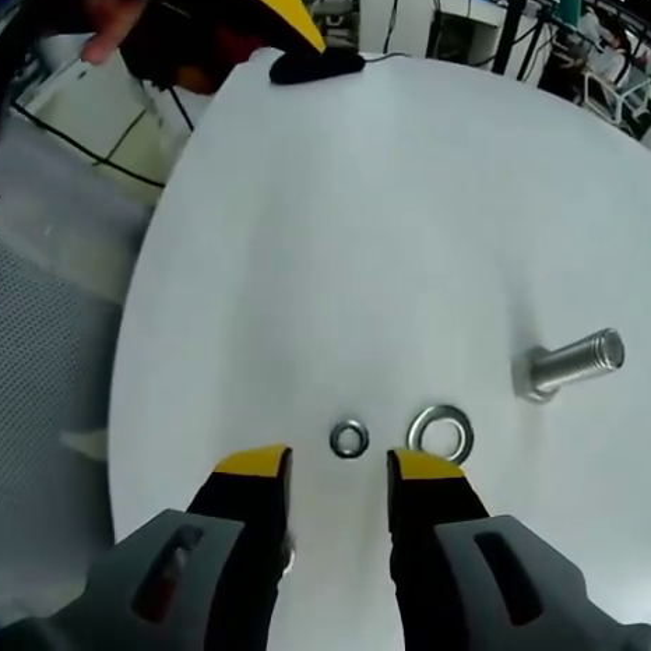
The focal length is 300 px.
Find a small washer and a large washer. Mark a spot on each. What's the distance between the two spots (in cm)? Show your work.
Small washer: pixel (351, 436), depth ≈ 13.6 cm
Large washer: pixel (442, 430), depth ≈ 13.3 cm
Gap across the image ≈ 4.6 cm
Depth gap = 13.6 - 13.3 = 0.3 cm
Total distance = sqrt(gap across the image^2 + depth gap^2) = sqrt(4.6^2 + 0.3^2) = 4.6 cm
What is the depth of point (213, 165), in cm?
20.2
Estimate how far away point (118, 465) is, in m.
0.132
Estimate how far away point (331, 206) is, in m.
0.180
